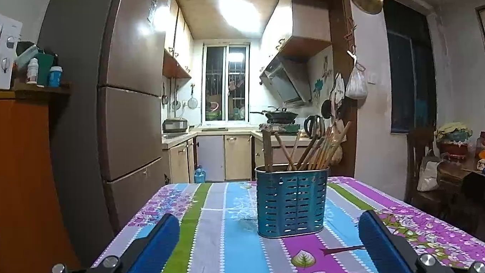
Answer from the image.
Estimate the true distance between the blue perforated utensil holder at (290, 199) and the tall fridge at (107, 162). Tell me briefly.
Best guess: 66.1 centimetres.
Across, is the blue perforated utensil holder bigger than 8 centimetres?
Yes.
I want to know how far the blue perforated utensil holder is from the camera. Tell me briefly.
Around 42.2 centimetres.
